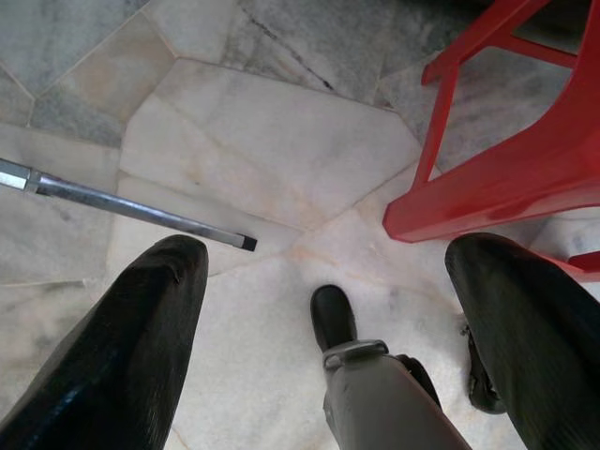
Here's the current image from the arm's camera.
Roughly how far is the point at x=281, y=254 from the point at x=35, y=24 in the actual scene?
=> 60.1 cm
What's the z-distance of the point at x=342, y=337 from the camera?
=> 59.8 cm
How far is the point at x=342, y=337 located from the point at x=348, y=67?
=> 46.7 cm
